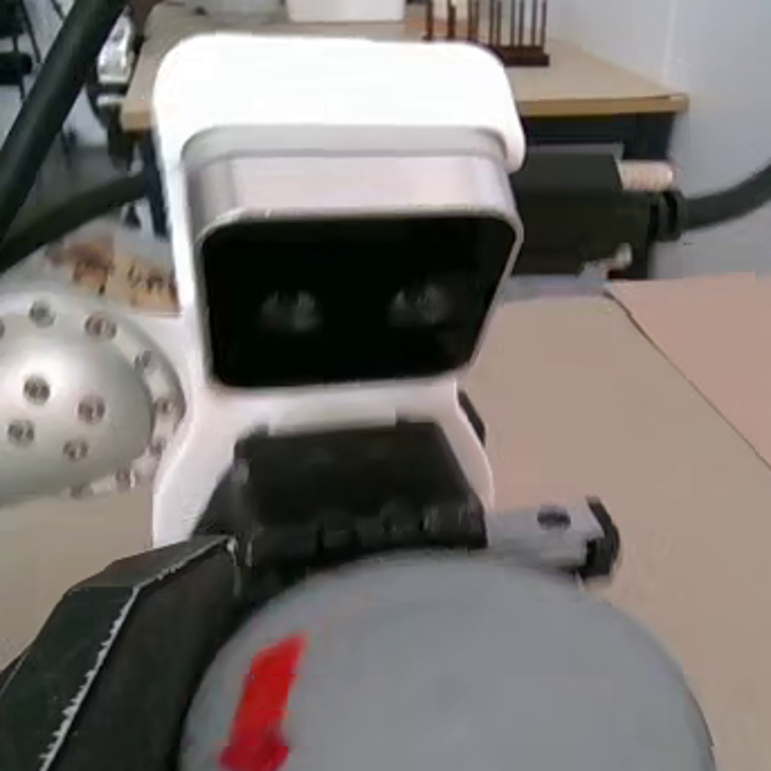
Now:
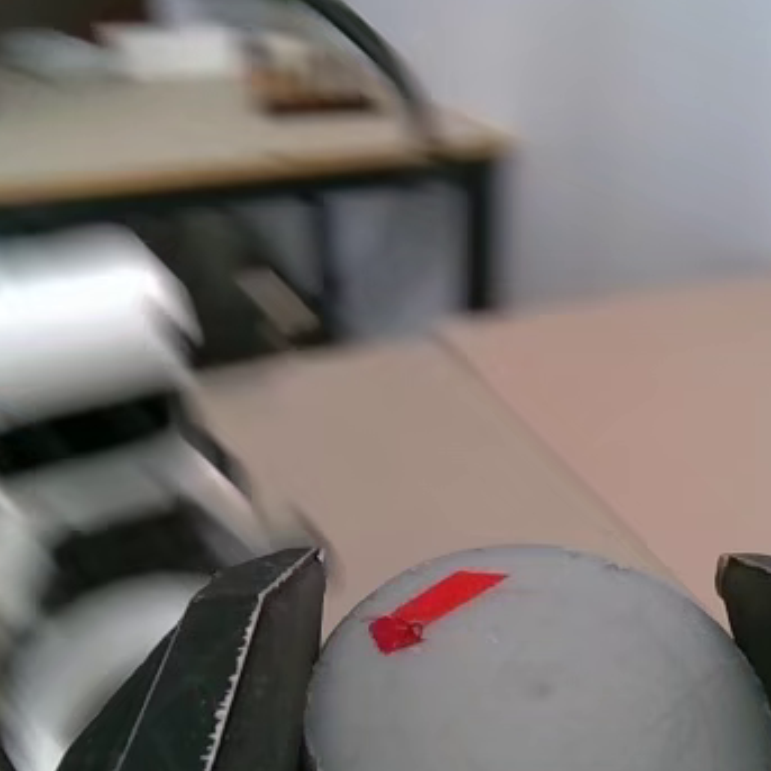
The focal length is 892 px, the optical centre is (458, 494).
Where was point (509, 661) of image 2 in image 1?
moved
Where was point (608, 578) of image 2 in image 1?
moved
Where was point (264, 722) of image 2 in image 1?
on the gripper
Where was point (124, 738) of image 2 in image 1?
on the gripper
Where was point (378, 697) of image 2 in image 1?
moved
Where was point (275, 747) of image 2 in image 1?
on the gripper
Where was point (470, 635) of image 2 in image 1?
moved
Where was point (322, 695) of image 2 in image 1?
on the gripper
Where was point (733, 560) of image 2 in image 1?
on the gripper
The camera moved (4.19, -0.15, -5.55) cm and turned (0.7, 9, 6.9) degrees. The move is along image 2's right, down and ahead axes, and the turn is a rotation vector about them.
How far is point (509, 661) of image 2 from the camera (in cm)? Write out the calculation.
Match in image 1: it moved, so can't triangulate
Depth by eye: about 8.8 cm
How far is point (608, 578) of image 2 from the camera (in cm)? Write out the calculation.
Match in image 1: it moved, so can't triangulate
Depth by eye: about 9.8 cm
